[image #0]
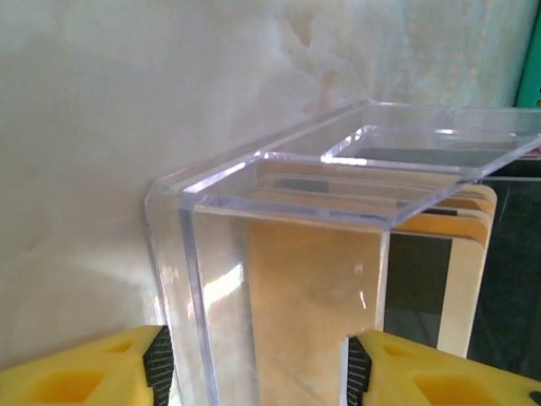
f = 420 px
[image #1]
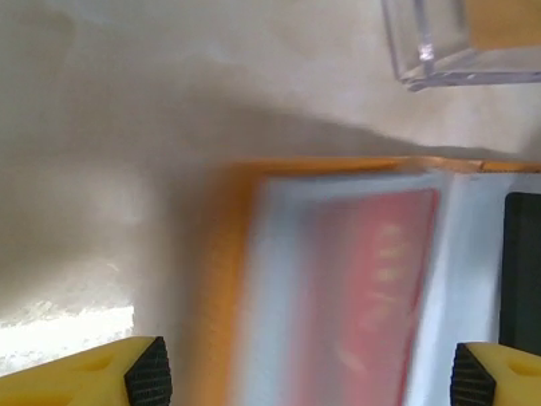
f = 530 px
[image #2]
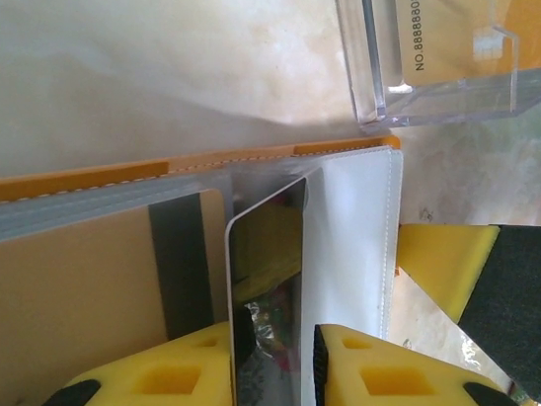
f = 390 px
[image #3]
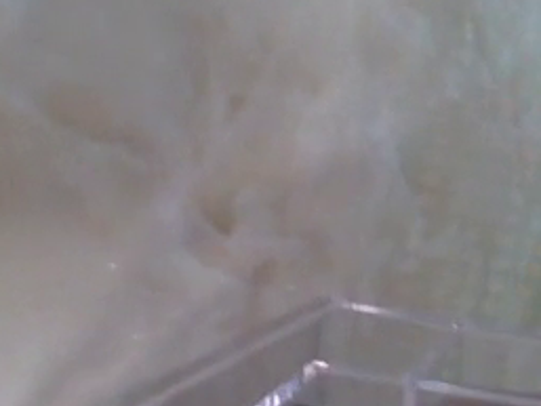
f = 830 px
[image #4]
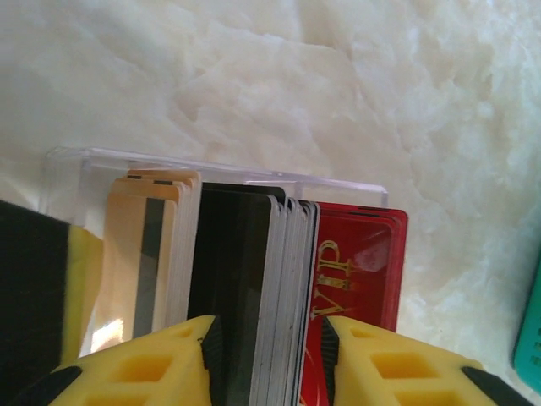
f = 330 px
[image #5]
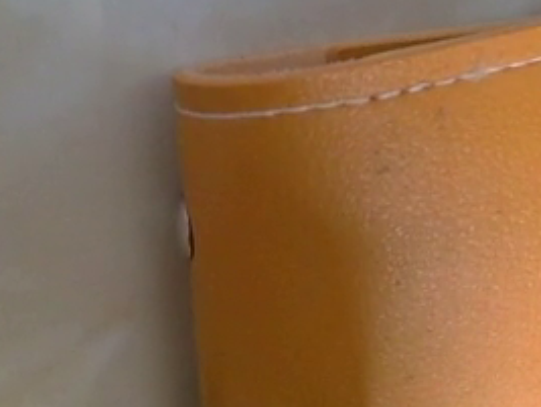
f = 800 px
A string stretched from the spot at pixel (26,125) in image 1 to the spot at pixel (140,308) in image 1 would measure 49 mm.
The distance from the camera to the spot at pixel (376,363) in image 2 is 70 mm.
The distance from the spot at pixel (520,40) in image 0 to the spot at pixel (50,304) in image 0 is 354 mm.
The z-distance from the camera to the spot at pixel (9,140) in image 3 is 108 mm.
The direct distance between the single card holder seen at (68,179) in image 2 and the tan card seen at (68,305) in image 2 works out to 25 mm.
